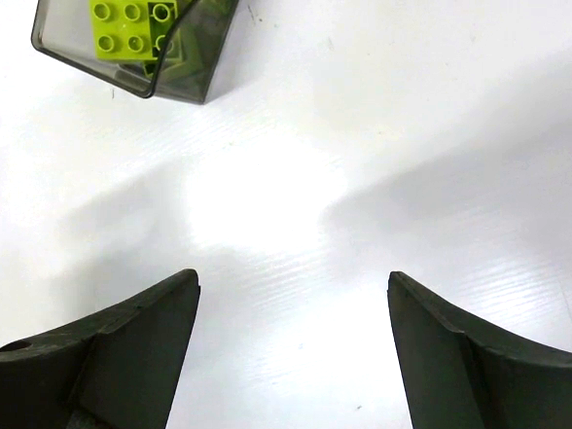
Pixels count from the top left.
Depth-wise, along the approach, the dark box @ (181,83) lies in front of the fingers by 13 centimeters.
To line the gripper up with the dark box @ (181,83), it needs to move 7 centimeters to the left.
